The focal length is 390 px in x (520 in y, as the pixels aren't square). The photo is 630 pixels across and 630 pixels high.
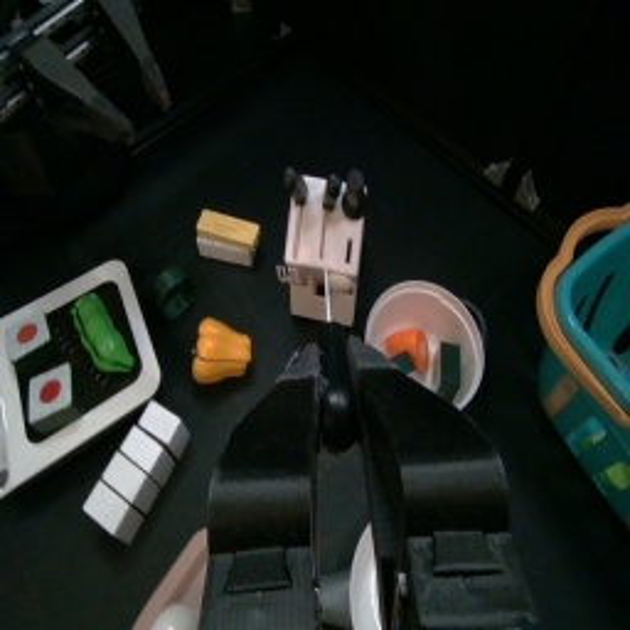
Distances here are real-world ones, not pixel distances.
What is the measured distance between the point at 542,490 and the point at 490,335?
0.438 ft

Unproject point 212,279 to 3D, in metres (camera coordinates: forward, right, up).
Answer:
(0.475, -0.128, 0.031)

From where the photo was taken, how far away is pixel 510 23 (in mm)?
446

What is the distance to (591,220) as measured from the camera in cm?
36.7

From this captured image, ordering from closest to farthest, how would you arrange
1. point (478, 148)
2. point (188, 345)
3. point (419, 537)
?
point (419, 537)
point (188, 345)
point (478, 148)

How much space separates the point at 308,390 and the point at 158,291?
1.206 ft

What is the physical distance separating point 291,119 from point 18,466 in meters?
0.497

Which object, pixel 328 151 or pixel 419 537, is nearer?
pixel 419 537

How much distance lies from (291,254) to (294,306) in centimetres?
8.6

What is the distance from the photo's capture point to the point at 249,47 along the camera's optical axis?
73.1 centimetres

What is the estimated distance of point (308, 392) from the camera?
0.335ft

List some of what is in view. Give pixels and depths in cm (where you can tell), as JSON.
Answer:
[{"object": "thin blade", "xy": [328, 407]}, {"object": "orange block", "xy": [227, 237], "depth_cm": 45.6}]

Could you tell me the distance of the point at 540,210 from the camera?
0.514 m

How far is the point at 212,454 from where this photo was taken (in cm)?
37.9

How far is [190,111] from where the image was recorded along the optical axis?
607 mm

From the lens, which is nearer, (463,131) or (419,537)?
(419,537)

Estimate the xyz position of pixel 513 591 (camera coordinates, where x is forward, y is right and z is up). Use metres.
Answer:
(0.065, 0.033, -0.036)

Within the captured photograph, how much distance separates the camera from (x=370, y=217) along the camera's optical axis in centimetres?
52.6
